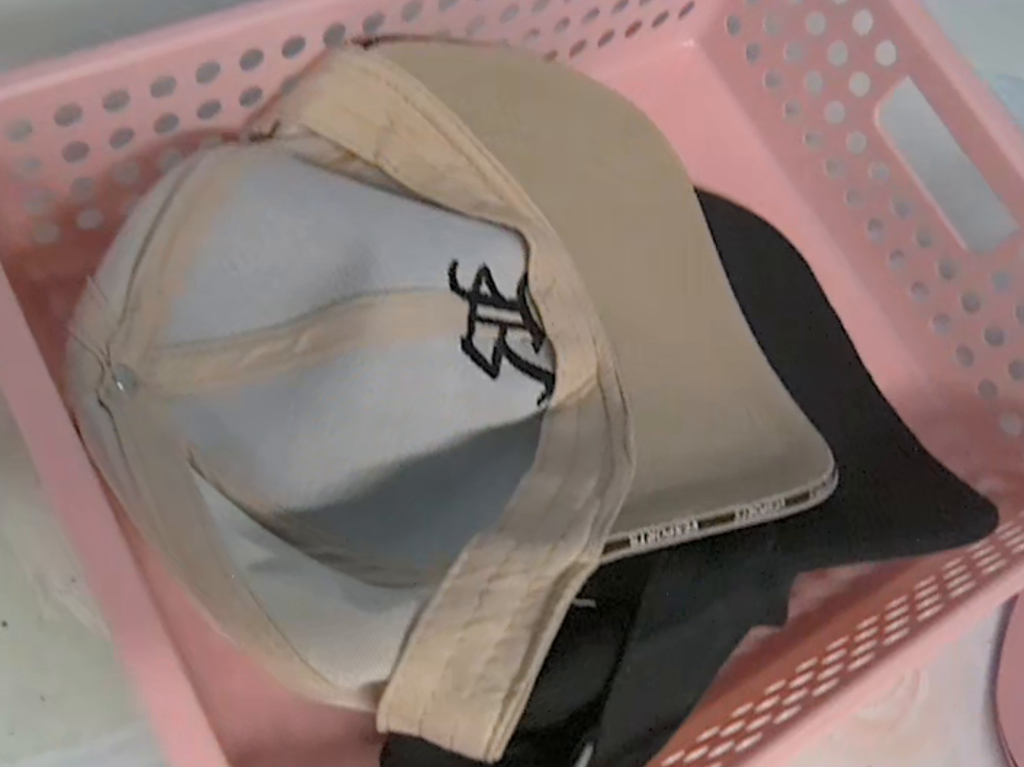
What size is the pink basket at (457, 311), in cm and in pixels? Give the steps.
Actual size ≈ 25.8 cm
Edges: (231, 8), (792, 759)
Size in the image = √((792 − 231)² + (759 − 8)²) = 937 px
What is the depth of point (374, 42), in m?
0.333
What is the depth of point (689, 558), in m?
0.282
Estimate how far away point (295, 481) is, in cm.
26.2
